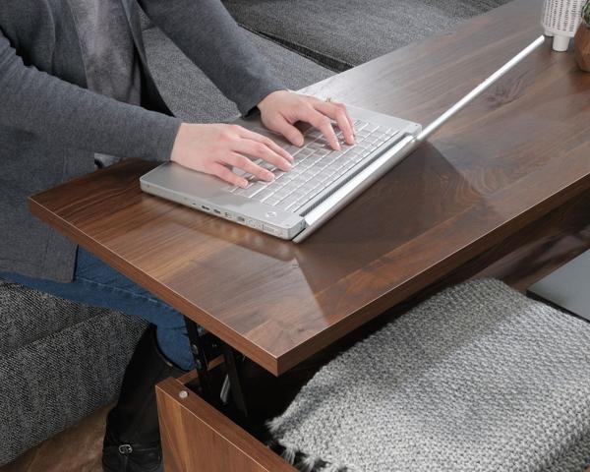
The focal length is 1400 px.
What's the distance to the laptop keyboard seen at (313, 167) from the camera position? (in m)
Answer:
1.655
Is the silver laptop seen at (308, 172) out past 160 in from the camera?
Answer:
no
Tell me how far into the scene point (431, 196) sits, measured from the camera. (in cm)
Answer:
163.9
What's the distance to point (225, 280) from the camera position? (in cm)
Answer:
150.5
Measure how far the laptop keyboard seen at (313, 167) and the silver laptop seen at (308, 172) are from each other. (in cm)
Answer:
1.4
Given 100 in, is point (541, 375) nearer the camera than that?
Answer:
yes
